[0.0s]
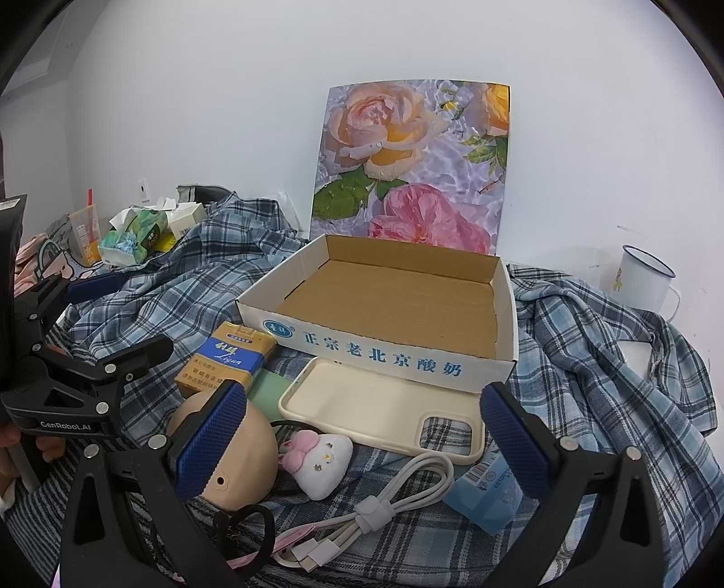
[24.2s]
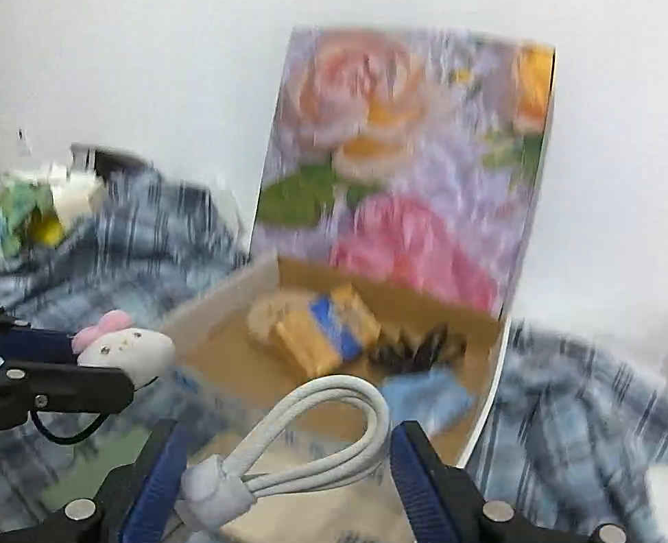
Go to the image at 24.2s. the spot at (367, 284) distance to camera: 15.4 in
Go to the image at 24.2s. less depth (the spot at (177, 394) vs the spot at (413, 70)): The spot at (177, 394)
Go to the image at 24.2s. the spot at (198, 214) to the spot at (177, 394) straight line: 11.6 in
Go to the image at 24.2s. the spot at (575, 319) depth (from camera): 17.5 in
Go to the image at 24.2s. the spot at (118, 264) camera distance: 18.0 in
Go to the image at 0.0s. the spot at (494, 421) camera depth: 3.5 in
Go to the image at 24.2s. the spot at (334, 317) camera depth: 13.4 in
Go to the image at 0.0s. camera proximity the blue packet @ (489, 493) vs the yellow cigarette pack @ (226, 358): The blue packet
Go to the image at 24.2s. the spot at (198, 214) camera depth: 20.8 in
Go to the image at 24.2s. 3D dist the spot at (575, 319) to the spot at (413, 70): 13.1 in
